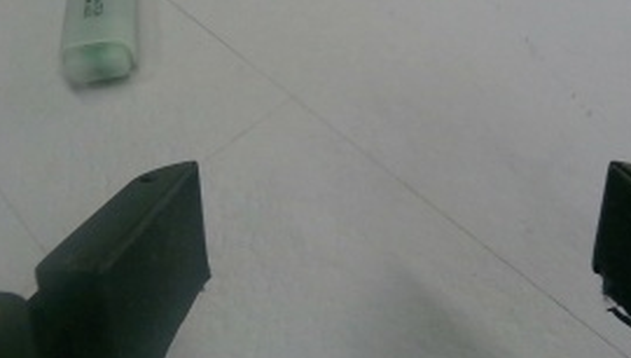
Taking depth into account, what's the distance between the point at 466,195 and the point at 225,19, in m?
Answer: 0.121 m
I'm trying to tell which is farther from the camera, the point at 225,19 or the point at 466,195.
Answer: The point at 225,19 sits farther back.
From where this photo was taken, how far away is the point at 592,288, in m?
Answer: 0.143 m or so.
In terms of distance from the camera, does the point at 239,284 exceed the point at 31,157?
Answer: no
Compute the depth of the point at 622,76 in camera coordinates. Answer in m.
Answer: That's 0.187 m.
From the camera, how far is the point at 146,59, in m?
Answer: The point at 146,59 sits about 0.199 m away.
